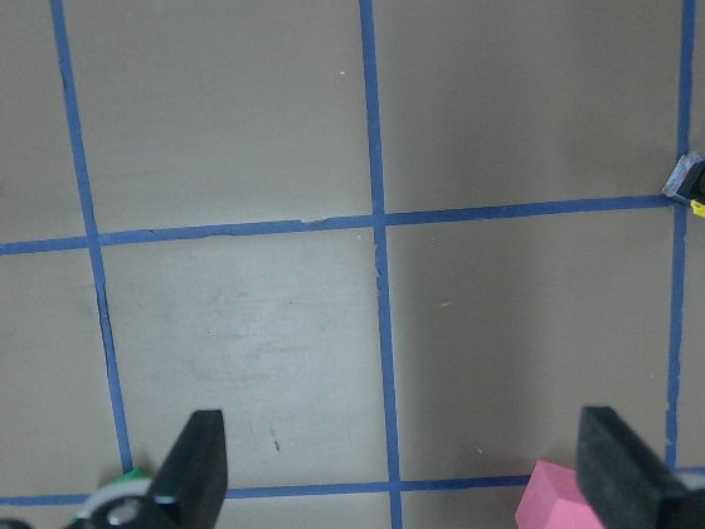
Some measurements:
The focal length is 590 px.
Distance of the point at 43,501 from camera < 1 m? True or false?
true

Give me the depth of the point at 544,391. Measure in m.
It's about 0.494 m away.

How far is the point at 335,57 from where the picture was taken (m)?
Depth: 0.454 m.

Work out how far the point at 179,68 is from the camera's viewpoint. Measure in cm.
It's about 46.1 cm away.

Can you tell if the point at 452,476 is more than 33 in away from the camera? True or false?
false

